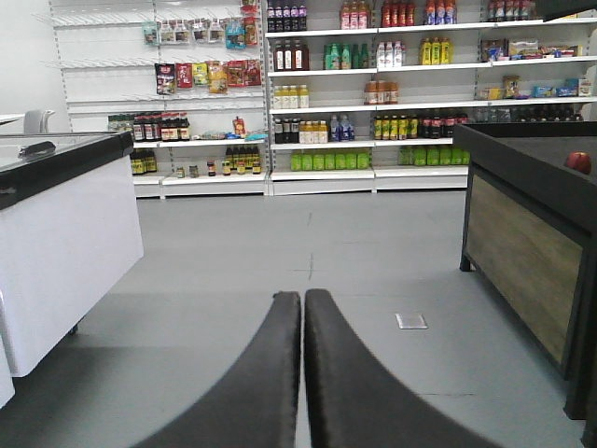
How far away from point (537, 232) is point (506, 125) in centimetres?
82.5

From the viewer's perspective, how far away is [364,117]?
419.4 centimetres

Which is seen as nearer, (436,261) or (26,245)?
(26,245)

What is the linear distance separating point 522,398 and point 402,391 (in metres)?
1.699

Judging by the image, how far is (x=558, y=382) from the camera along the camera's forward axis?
1566mm

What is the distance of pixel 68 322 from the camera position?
139.6cm

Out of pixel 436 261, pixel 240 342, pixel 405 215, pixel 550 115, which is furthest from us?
pixel 550 115

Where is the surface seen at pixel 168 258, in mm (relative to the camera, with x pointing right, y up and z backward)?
(-767, -293, -2784)

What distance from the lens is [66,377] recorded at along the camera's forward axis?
1709 mm

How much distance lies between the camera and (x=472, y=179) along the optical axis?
2230 mm

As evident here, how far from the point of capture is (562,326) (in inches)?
57.12

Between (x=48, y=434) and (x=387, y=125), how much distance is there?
3.297m

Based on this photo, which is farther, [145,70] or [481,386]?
[145,70]

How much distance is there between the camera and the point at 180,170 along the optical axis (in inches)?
163.13

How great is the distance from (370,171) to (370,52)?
1.027 m

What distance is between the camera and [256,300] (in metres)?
2.220

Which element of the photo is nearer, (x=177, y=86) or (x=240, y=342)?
(x=240, y=342)

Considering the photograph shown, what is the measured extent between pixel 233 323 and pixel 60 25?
11.261 feet

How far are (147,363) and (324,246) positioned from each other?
1352 millimetres

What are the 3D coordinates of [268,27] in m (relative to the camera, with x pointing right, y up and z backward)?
(-0.229, 1.501, -3.824)

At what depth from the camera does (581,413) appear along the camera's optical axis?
1394 mm

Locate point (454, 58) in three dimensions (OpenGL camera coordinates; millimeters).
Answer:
(1369, 1304, -4004)

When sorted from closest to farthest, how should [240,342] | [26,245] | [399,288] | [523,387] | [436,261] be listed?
[26,245] → [523,387] → [240,342] → [399,288] → [436,261]
